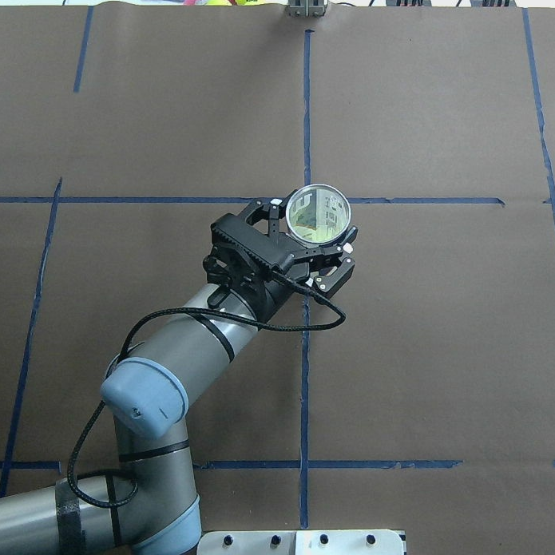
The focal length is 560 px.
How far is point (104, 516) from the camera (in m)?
0.55
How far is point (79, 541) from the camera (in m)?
0.54
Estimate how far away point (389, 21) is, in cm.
102.5
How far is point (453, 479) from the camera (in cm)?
75.1
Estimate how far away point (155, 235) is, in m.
0.88
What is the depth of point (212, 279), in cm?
57.6
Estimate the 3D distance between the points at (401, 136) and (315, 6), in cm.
29.6
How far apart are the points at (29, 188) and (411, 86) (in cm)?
66.1
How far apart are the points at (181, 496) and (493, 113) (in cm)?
76.8
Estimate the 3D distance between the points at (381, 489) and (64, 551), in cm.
38.7
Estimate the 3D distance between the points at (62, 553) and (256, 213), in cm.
40.4
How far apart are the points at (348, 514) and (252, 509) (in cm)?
12.6
